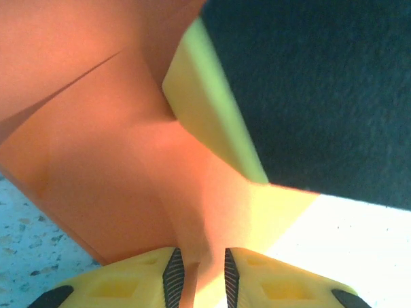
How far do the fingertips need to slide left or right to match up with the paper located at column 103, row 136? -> 0.029 m to the left.
